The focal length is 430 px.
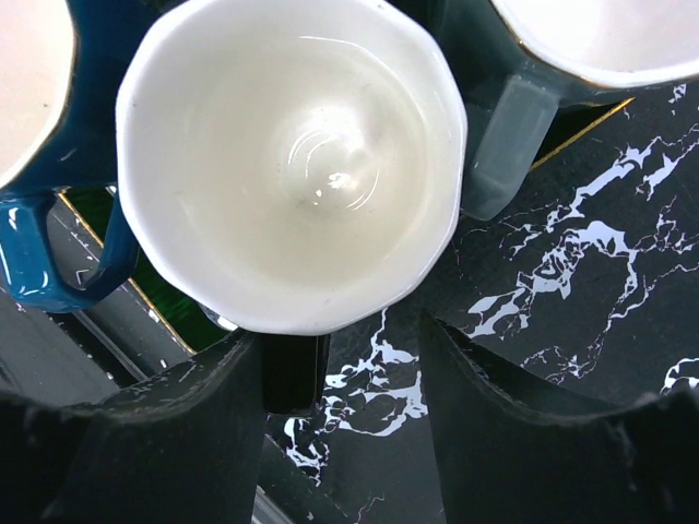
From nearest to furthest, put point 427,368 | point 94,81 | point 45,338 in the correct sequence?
point 94,81 → point 427,368 → point 45,338

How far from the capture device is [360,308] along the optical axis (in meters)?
0.093

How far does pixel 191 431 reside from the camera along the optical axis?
67 mm

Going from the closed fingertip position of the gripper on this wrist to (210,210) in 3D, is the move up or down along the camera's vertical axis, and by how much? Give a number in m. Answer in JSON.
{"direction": "up", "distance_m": 0.034}

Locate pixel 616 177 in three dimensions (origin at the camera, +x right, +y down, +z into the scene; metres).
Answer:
(0.128, -0.044, 0.207)

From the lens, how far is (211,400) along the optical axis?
77 mm

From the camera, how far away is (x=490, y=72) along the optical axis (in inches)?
4.29

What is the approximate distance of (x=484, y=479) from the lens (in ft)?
0.239

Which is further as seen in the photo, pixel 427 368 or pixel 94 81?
pixel 427 368

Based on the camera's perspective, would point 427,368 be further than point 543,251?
No

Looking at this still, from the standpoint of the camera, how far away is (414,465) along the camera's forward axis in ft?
0.796

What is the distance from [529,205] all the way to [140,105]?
177 mm

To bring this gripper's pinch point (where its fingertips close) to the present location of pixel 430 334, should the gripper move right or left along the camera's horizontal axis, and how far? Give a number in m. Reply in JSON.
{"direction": "right", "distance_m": 0.023}

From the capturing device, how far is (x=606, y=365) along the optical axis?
0.225m

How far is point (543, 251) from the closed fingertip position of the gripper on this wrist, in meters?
0.121

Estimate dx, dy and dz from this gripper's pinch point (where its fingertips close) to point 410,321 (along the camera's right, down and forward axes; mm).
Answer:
(31, 10, 77)

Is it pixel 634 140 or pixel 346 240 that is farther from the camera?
pixel 634 140

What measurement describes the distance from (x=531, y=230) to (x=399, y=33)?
0.488 feet

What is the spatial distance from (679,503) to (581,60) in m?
0.090

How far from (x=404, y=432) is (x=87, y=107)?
211 mm

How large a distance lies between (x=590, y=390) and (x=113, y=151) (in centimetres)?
24.6

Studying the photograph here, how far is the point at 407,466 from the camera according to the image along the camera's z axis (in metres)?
0.243

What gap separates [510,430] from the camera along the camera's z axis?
0.061m

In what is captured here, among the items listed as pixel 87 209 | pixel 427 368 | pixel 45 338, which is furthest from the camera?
pixel 45 338

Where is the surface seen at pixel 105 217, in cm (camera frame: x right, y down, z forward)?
(-12.1, -2.4, 20.7)

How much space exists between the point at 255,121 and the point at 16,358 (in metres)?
0.230

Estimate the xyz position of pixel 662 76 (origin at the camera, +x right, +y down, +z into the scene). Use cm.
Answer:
(6.6, -4.1, 9.1)
